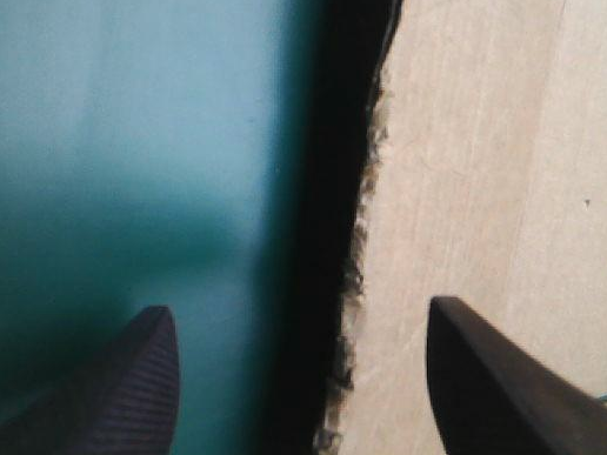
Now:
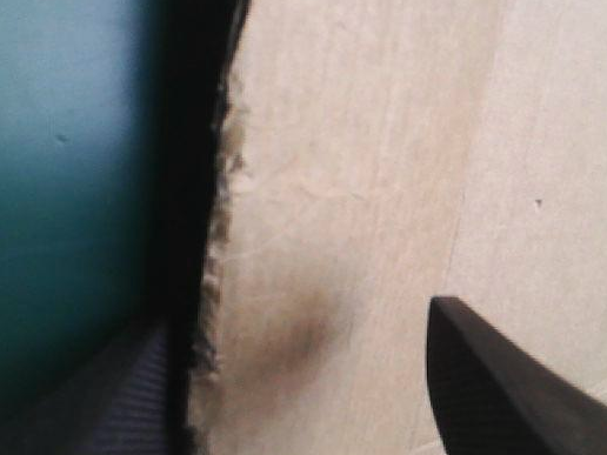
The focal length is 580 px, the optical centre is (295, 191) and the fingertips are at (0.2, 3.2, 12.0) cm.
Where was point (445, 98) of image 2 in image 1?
[516, 103]
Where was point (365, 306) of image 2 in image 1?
[459, 266]
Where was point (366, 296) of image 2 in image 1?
[460, 258]
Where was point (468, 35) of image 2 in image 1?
[532, 56]
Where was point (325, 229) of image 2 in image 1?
[435, 196]
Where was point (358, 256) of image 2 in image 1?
[456, 223]
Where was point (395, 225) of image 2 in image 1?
[481, 202]
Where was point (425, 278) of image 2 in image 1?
[500, 255]
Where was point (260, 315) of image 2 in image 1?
[392, 256]
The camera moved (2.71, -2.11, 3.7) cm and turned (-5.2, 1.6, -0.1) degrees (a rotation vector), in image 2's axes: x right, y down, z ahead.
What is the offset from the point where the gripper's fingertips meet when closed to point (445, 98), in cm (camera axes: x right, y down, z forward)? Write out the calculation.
Match in image 1: (516, 103)
Lens distortion: small
Without the rotation = (516, 103) rotated by (5.2, -1.6, 0.1) degrees = (502, 50)
Disparity in x = 502 - 445 = 57 px
Pixels from centre = 502 - 295 = 207 px
Depth = (focal length · move right - pixels from centre · move ahead) / disparity = (580 · 2.71 - 207 · 3.7) / 57 = (1571.8 - 765.9) / 57 = 805.9 / 57 = 14.1 cm
Right of the camera = (x - centre x) · depth / focal length = (445 - 295) · 14.1 / 580 = 3.6 cm
Down from the camera = (y - centre y) · depth / focal length = (98 - 191) · 14.1 / 580 = -2.3 cm
Offset = (right, down, depth) - fingertips = (3.6, -2.3, 14.1) - (0.2, 3.2, 12.0) = (3.4, -5.5, 2.1) cm
Between the fingers? no
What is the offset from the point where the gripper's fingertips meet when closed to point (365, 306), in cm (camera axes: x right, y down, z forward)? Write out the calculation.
Match in image 1: (459, 266)
Lens distortion: small
Without the rotation = (459, 266) rotated by (5.2, -1.6, 0.1) degrees = (440, 213)
Disparity in y = 213 - 306 = -93 px
Pixels from centre = 213 - 191 = 22 px
Depth = (focal length · move down - pixels from centre · move ahead) / disparity = (580 · (-2.11) - 22 · 3.7) / (-93) = (-1223.8 - 81.4) / (-93) = -1305.2 / (-93) = 14.0 cm
Right of the camera = (x - centre x) · depth / focal length = (365 - 295) · 14.0 / 580 = 1.7 cm
Down from the camera = (y - centre y) · depth / focal length = (306 - 191) · 14.0 / 580 = 2.8 cm
Offset = (right, down, depth) - fingertips = (1.7, 2.8, 14.0) - (0.2, 3.2, 12.0) = (1.5, -0.4, 2.0) cm
Between the fingers? no
